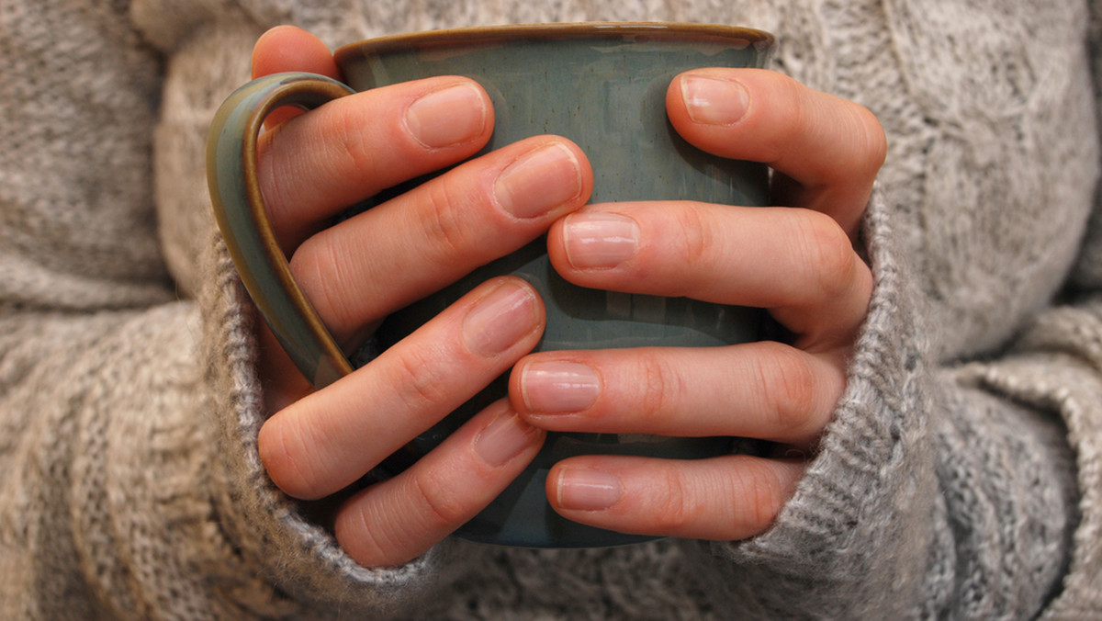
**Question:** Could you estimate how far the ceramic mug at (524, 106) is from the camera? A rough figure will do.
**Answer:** Approximately 15 centimetres.

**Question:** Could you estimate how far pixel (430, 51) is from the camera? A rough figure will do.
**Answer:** Approximately 15 centimetres.

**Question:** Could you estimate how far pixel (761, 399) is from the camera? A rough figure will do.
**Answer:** Approximately 17 centimetres.

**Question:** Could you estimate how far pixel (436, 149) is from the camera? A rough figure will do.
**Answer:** Approximately 16 centimetres.

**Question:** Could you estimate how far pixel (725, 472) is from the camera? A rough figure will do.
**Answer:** Approximately 18 centimetres.

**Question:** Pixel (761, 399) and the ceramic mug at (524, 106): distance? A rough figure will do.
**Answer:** Approximately 8 centimetres.

